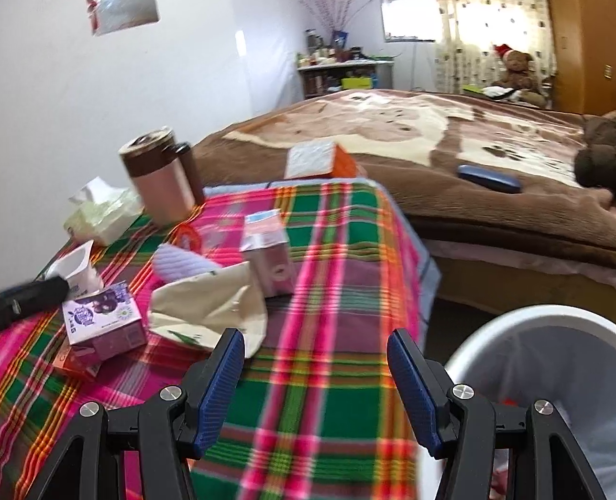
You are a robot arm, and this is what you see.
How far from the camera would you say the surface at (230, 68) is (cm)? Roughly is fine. 160 centimeters.
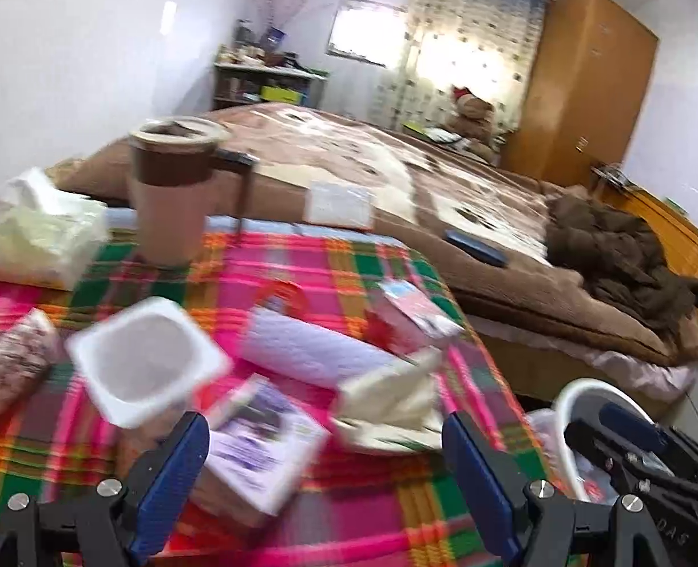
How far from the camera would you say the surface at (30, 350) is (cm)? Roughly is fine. 15 centimeters.
